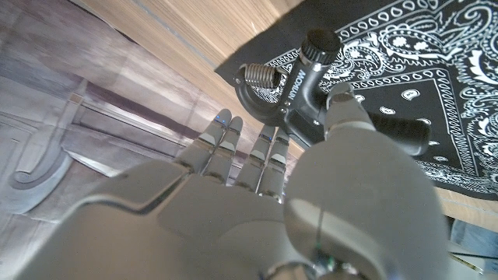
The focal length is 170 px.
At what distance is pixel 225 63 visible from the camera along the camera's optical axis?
399 mm

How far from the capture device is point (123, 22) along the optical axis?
0.47 m

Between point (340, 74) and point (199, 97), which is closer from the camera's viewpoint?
point (340, 74)

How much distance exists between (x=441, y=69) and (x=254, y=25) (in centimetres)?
22.8

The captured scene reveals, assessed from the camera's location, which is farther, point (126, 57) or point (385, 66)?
point (126, 57)

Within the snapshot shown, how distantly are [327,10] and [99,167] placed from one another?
0.69 metres

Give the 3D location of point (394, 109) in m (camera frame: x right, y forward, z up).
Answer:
(0.224, 0.272, 0.054)

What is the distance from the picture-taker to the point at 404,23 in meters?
0.16

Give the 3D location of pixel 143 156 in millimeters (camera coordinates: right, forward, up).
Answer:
(-373, 592, -33)

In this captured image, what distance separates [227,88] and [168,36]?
190 millimetres

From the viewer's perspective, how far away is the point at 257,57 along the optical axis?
1.054ft

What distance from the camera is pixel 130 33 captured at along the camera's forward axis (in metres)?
0.51

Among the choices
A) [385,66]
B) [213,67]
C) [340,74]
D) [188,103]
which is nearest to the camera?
[385,66]

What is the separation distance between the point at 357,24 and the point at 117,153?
0.68 meters

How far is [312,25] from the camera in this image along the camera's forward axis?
0.21m

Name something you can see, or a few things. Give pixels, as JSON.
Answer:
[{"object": "black hand-grip exerciser", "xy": [300, 87]}]

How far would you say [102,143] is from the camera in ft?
1.76

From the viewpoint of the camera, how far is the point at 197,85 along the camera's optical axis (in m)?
0.66
